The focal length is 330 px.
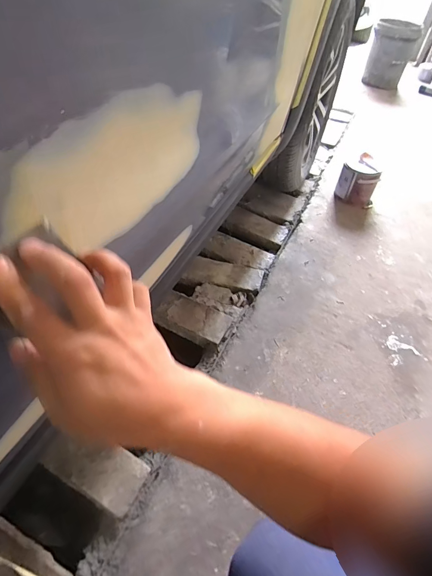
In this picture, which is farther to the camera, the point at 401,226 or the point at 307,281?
the point at 401,226

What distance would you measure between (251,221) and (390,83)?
1.69 meters

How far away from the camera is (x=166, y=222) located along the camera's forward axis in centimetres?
42.0

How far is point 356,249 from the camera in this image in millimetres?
1185

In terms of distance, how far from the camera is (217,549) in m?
0.70

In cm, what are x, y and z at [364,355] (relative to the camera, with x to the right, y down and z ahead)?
(41.6, 18.6, 93.8)

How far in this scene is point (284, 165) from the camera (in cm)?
114.5

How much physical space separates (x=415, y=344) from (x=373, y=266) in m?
0.30

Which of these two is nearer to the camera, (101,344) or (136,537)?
(101,344)

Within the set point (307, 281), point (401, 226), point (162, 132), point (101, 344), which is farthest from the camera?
point (401, 226)

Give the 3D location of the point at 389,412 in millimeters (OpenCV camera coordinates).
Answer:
(436, 310, 853)

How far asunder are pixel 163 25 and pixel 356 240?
3.173ft

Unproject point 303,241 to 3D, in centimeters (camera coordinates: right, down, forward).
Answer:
(32.2, -17.1, 119.6)

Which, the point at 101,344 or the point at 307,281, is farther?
the point at 307,281

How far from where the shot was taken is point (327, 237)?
120.6 centimetres

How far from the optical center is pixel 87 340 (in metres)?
0.22

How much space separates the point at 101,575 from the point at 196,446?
0.66 meters

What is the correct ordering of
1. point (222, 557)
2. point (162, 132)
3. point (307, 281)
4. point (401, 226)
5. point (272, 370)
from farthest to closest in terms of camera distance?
point (401, 226) → point (307, 281) → point (272, 370) → point (222, 557) → point (162, 132)

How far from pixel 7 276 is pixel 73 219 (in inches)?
2.87

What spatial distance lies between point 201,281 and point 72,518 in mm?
709

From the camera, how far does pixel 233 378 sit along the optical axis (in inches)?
34.82

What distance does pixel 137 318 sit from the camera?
0.26 m

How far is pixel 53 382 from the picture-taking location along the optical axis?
22.0cm
